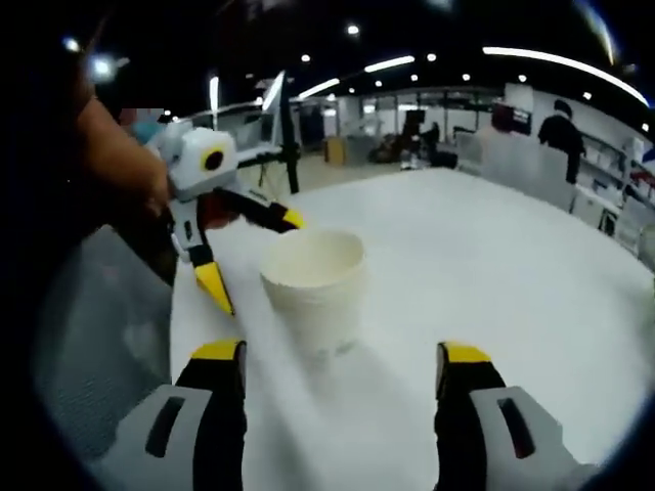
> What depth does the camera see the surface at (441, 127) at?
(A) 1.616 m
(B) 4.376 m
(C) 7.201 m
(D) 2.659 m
B
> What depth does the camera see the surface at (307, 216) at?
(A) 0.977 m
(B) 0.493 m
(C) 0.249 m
B
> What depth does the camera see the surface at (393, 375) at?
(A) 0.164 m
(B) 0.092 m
A
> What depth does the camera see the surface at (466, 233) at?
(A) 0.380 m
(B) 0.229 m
A
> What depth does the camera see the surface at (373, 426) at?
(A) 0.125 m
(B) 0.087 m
A
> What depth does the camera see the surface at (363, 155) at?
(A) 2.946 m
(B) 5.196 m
B
